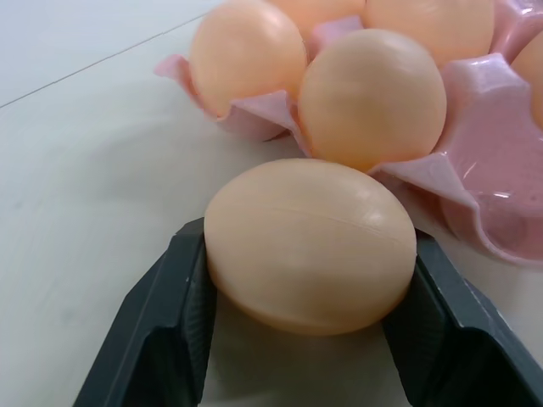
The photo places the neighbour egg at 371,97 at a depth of 8 cm.
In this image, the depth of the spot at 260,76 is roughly 10 cm.
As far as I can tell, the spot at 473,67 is 9 cm from the camera.
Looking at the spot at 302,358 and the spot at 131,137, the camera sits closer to the spot at 302,358.
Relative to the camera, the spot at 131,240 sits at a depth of 11 cm.
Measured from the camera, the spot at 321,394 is 8 cm away.
